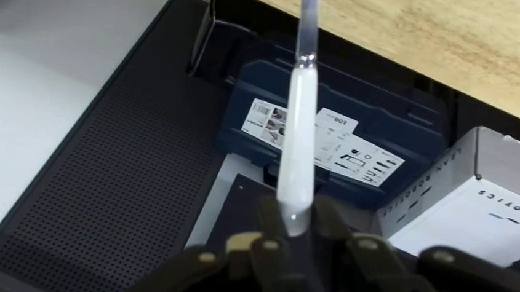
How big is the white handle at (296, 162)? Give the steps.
True span ≈ 5.9 cm
Opposite edges: (291, 236), (304, 68)
Span in the image = sqrt((304 - 291)^2 + (236 - 68)^2) = 169 px
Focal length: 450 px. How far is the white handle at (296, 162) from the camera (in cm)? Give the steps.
Distance = focal length * true span / span in the image = 450 * 5.9 / 169 = 15.7 cm
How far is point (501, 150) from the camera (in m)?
0.708
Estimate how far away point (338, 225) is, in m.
0.143
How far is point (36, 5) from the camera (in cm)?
107.0
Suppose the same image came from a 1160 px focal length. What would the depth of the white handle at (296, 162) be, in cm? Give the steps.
Distance = focal length * true span / span in the image = 1160 * 5.9 / 169 = 40.5 cm
